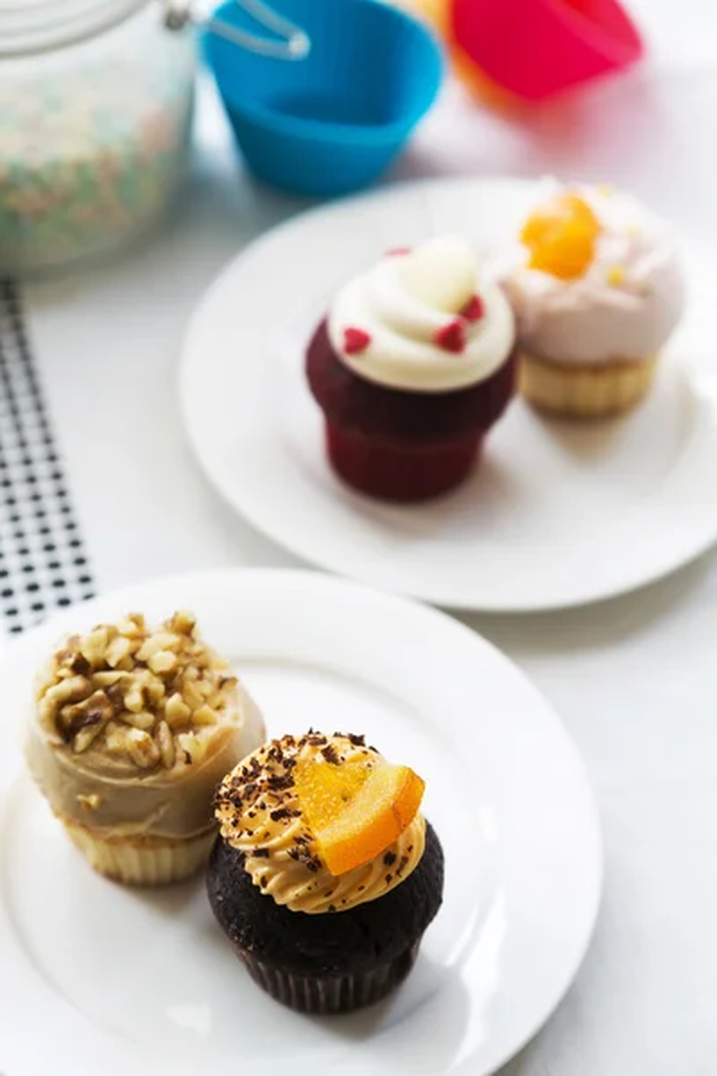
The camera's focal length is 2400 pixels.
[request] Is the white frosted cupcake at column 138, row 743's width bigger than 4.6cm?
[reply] Yes.
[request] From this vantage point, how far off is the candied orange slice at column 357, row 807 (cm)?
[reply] 65.2cm.
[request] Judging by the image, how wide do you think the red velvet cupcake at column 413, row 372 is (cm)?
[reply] 7.1cm.
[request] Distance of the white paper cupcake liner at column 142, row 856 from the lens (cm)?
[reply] 70.2cm.
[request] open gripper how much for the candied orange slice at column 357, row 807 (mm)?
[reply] 33mm.
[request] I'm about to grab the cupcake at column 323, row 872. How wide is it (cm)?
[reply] 6.5cm.
